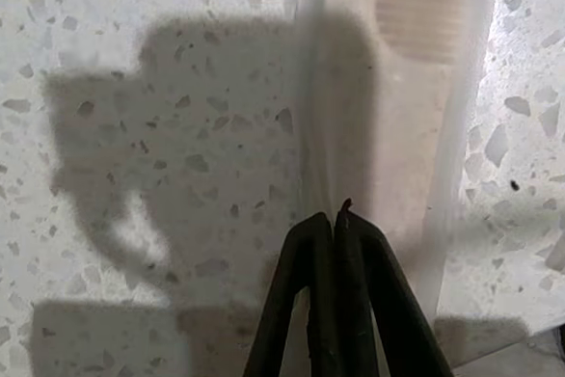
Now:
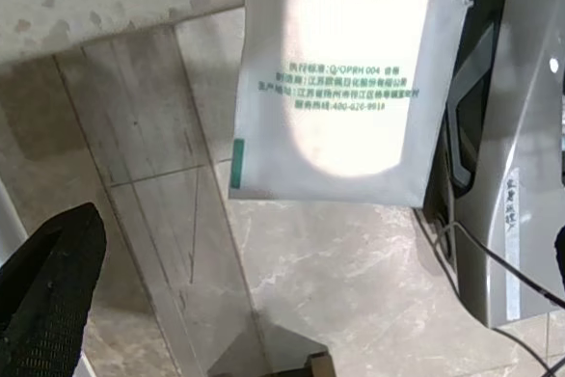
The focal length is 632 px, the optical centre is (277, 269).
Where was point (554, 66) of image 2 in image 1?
out of view
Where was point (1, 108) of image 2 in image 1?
out of view
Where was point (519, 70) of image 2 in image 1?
out of view
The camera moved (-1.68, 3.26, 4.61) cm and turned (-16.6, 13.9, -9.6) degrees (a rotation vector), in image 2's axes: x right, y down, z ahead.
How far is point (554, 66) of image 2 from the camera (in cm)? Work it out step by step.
In image 1: out of view, so can't triangulate
Estimated depth ≈ 70.0 cm
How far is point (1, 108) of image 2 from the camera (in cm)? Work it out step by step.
In image 1: out of view, so can't triangulate
Estimated depth ≈ 36.0 cm
